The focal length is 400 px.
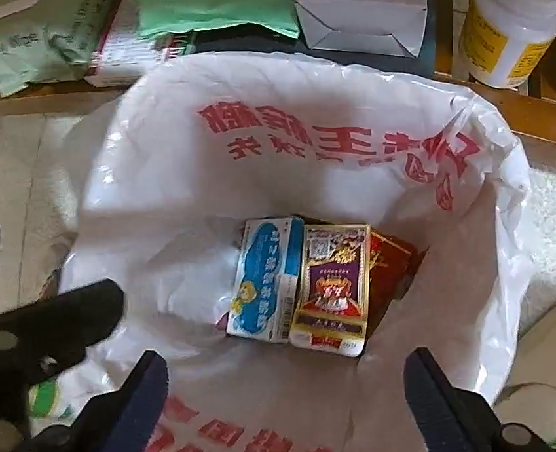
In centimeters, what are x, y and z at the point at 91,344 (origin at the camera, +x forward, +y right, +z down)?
(9.7, -5.0, 3.1)

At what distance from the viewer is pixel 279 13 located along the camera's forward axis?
0.20 meters

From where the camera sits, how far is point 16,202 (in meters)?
0.51

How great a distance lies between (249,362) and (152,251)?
0.428ft

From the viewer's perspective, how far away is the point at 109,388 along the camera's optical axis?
21.8cm

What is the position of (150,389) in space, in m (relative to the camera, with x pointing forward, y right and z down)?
(0.096, -0.034, 0.042)

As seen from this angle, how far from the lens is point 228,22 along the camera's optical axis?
0.676 feet

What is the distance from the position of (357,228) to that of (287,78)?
181 millimetres

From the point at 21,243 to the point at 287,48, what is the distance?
477 mm

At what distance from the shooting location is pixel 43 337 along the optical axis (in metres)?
0.08

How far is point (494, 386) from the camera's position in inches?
5.92

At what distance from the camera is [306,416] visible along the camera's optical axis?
24.8 cm

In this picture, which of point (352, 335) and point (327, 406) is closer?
point (327, 406)

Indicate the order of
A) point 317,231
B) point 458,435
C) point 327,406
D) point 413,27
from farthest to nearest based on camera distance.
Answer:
point 317,231 > point 327,406 > point 413,27 > point 458,435

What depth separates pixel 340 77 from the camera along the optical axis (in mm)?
185

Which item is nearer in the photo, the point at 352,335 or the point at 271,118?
the point at 271,118

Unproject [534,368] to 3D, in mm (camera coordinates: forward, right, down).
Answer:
(290, 228, 123)

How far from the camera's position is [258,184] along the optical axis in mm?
340

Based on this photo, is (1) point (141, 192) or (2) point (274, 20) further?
(1) point (141, 192)

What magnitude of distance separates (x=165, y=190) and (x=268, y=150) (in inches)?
3.43

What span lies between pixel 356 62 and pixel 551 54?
138mm

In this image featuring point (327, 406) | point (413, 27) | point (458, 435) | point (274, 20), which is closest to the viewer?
point (458, 435)

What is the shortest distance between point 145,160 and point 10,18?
0.17 meters
